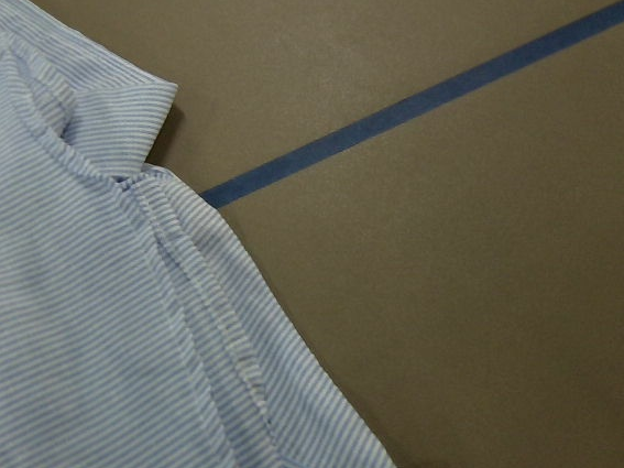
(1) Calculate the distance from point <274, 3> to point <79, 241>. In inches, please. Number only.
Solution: 5.7
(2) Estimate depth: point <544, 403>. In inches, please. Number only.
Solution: 6.5
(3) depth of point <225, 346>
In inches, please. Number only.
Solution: 6.8
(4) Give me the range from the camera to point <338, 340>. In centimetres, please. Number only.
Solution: 17.9
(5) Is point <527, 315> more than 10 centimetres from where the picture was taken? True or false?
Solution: true
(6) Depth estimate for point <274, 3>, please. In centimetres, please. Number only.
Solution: 24.3
